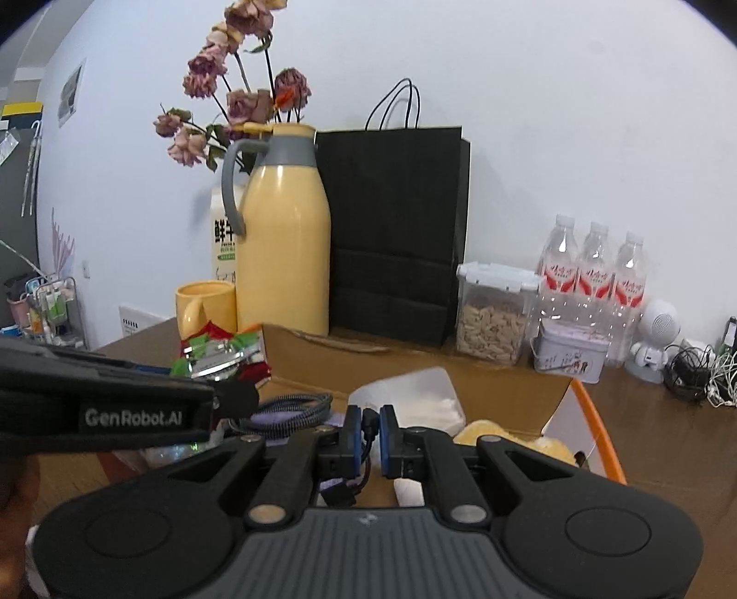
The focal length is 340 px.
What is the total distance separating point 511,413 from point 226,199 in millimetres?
404

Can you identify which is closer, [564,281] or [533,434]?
[533,434]

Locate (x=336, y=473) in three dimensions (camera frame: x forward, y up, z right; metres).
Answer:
(0.091, -0.040, -0.009)

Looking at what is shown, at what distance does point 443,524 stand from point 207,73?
624 millimetres

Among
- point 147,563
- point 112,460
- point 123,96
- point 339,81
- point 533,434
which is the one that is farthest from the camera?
point 123,96

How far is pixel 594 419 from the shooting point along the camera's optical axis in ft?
0.687

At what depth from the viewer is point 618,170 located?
410 mm

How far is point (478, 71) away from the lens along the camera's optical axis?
44.7cm

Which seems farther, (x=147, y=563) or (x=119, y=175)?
(x=119, y=175)

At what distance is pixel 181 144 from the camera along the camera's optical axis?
0.449 metres

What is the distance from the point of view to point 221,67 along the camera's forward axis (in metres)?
0.386

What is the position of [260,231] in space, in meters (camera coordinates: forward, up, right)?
(0.411, 0.129, -0.139)

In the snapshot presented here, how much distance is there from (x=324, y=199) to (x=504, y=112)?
348 mm

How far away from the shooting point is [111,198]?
94.6 cm

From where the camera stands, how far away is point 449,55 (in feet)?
1.487

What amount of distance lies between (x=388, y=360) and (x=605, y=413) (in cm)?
28.9

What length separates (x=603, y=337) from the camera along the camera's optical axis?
414mm

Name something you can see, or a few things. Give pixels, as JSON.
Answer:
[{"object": "black cable", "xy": [366, 421]}]
